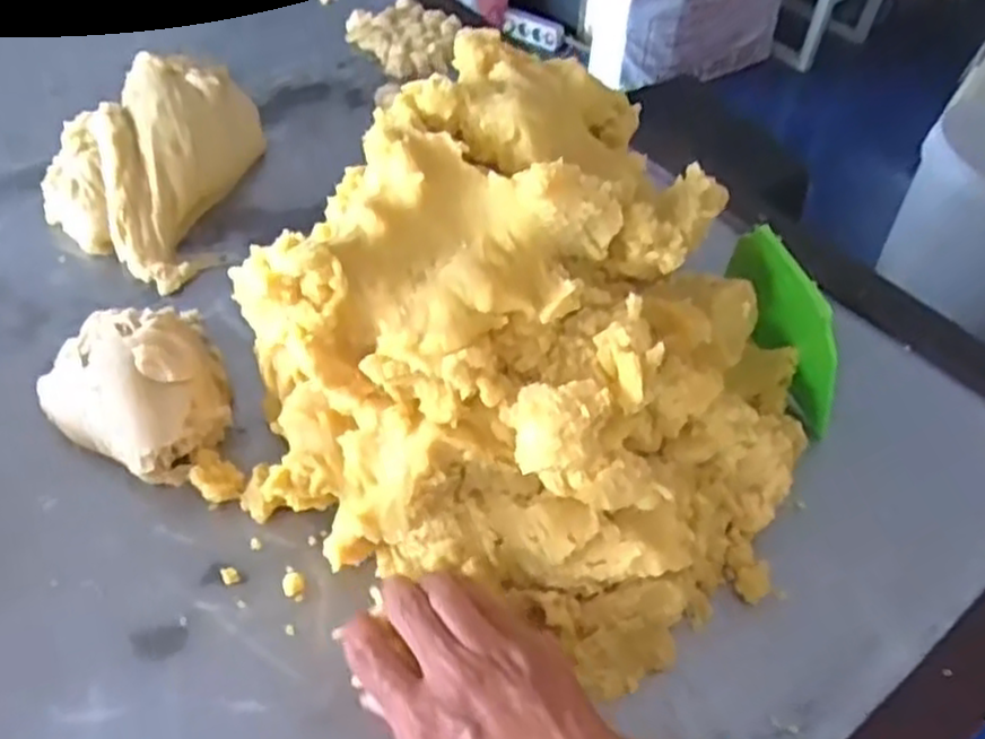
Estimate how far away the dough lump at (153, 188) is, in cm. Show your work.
Edges: (222, 66), (137, 278)
Real size ≈ 16.9 cm
Apparent size = √((222 − 137)² + (278 − 66)²) = 228 px
Focal length ≈ 850 px
Distance from the camera = focal length × real size ÷ apparent size = 850 × 16.9 ÷ 228 = 63.0 cm
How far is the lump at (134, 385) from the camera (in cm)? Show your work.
Edges: (36, 394), (232, 394)
Real size ≈ 11.6 cm
Apparent size = 232 − 36 = 196 px
Distance from the camera = focal length × real size ÷ apparent size = 850 × 11.6 ÷ 196 = 50.3 cm
